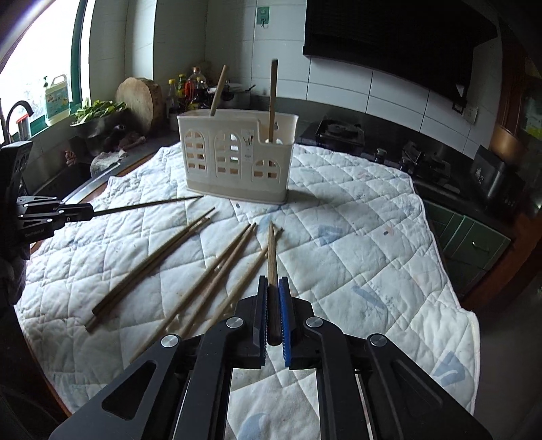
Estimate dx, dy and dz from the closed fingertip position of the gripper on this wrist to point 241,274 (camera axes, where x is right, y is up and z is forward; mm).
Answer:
(-35, -15, 112)

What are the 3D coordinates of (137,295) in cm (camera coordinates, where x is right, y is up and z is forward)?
(-15.5, -7.6, 20.1)

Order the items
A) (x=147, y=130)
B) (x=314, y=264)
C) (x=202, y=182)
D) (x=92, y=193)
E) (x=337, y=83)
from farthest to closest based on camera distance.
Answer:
(x=337, y=83) → (x=147, y=130) → (x=92, y=193) → (x=202, y=182) → (x=314, y=264)

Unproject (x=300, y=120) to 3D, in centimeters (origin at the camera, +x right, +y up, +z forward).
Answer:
(16.8, 59.7, 101.4)

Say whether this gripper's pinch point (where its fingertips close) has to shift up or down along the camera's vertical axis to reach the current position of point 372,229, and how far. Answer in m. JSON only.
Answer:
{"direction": "up", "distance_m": 0.037}

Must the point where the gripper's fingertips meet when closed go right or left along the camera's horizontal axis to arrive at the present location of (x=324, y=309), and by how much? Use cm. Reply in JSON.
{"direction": "right", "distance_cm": 5.9}

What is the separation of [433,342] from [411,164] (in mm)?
712

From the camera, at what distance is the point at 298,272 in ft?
0.814

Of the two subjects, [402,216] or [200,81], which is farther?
[200,81]

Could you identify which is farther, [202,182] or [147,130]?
[147,130]

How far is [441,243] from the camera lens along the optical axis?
2.065ft

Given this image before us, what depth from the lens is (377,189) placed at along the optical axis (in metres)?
0.429

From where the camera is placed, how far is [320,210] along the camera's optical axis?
350 millimetres

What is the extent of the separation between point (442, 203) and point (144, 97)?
1.200 meters

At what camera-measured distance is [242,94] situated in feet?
2.912

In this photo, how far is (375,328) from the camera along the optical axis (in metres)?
0.191

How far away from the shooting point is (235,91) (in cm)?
84.7

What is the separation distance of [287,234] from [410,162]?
0.669m

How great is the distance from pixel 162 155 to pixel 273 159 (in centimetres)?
39.4

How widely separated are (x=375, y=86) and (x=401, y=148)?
0.355 meters

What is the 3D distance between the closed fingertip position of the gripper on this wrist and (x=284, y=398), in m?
0.111

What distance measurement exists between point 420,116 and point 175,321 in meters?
1.285

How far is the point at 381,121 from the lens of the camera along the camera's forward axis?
870 mm

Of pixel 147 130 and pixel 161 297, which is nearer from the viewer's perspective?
pixel 161 297

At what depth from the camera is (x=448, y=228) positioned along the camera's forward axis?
582 mm

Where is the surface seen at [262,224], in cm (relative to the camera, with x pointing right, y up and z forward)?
(-1.2, 0.8, 31.0)

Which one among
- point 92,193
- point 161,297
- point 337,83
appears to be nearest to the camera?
point 161,297
